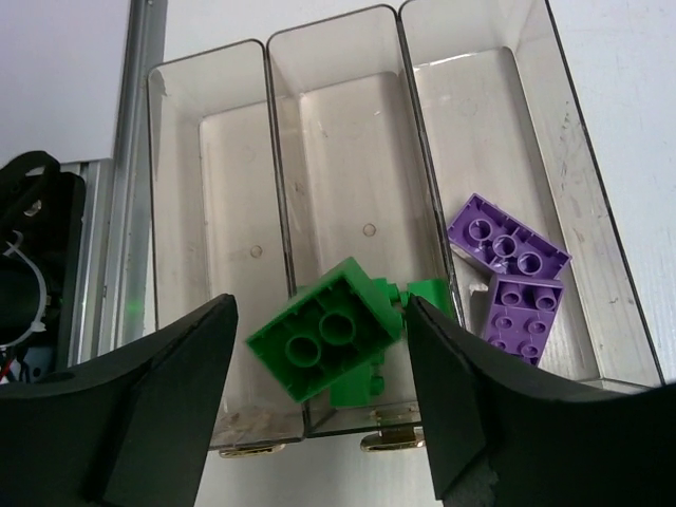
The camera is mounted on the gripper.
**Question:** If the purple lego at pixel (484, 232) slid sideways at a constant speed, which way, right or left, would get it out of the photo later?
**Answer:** left

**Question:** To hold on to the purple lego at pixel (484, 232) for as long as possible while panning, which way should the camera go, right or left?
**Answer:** right

